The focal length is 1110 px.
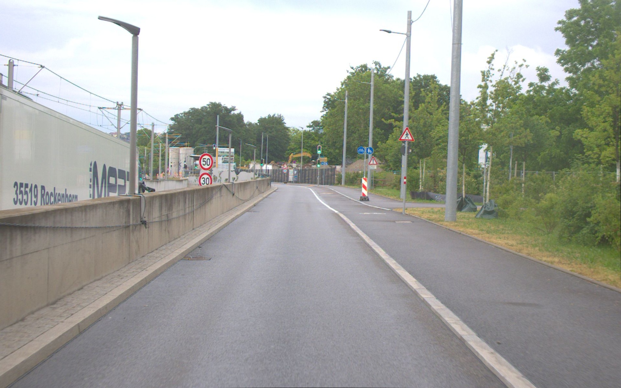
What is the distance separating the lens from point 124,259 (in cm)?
1504

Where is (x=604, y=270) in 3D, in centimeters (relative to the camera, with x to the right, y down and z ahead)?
(458, 124, 1717)

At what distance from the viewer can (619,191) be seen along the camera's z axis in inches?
950

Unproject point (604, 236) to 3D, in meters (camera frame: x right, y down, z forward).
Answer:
(6.43, 1.00, 24.06)

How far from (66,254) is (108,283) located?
2.06 meters

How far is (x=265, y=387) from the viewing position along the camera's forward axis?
25.9ft

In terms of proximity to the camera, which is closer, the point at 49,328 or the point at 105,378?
the point at 105,378

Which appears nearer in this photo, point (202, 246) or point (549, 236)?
point (202, 246)

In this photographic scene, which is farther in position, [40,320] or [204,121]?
[204,121]

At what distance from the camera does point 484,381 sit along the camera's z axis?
8079 millimetres

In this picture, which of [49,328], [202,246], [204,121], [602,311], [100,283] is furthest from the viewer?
[204,121]

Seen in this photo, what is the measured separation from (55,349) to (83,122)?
1224cm

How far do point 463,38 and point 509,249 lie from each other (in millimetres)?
13511

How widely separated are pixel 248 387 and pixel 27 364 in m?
1.62

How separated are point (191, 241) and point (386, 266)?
511 centimetres

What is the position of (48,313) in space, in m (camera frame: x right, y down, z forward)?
(-2.50, 1.18, 10.64)

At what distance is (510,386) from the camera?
7.91 metres

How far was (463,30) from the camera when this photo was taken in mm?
33719

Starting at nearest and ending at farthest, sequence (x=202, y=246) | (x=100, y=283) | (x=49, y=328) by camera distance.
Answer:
(x=49, y=328)
(x=100, y=283)
(x=202, y=246)

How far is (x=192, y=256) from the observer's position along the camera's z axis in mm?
19600

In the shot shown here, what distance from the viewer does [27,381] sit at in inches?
312

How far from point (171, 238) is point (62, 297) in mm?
8985

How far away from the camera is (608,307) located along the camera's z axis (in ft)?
40.4
